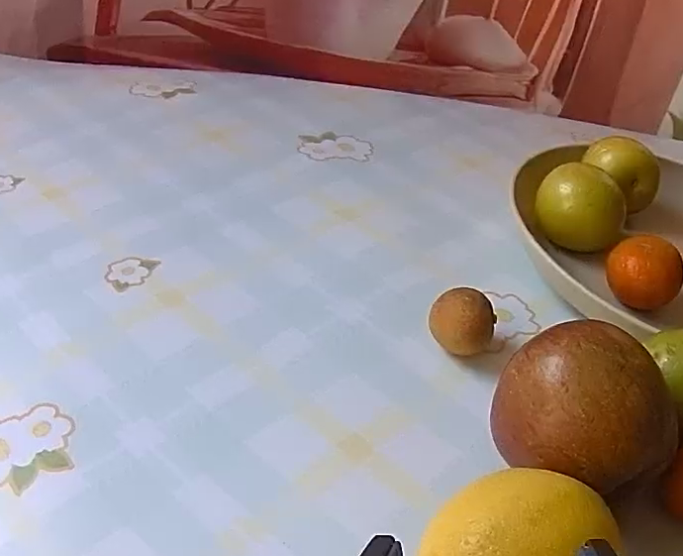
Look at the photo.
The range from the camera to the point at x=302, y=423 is 0.26 m.
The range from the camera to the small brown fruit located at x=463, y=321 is 0.29 m.
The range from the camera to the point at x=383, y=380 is 0.29 m.
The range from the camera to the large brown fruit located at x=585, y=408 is 0.21 m.
